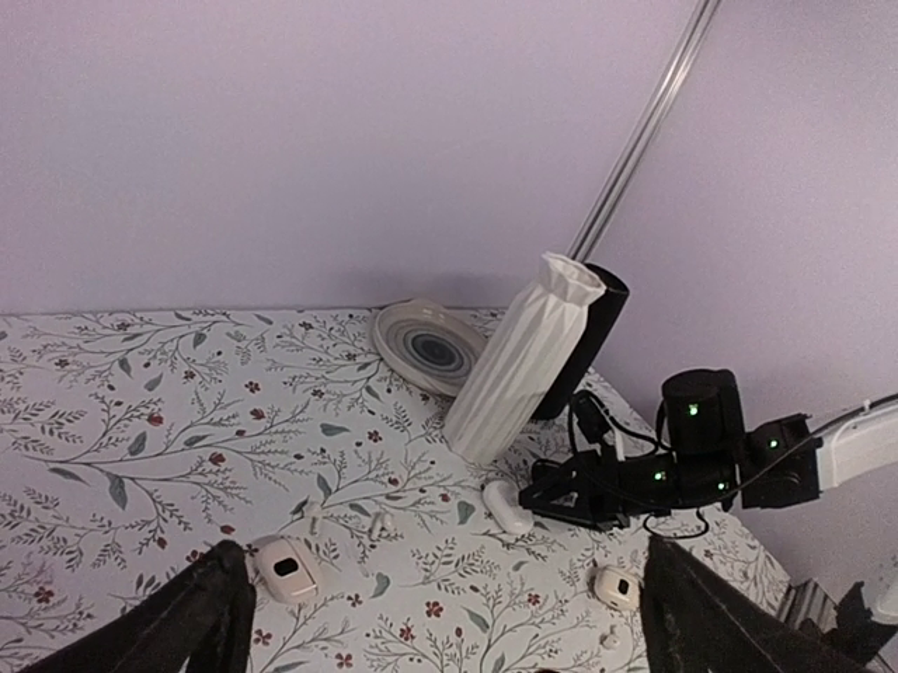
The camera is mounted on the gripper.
Determine the physical width of the white ribbed vase.
=> Measured across, the white ribbed vase comes to 7.7 cm.
Could you figure out which of the white ribbed vase and the plate is farther away?
=> Checking the white ribbed vase against the plate, the farther from the camera turns out to be the plate.
How far does the camera sit from the black cylinder?
=> The range from the camera to the black cylinder is 57.2 cm.
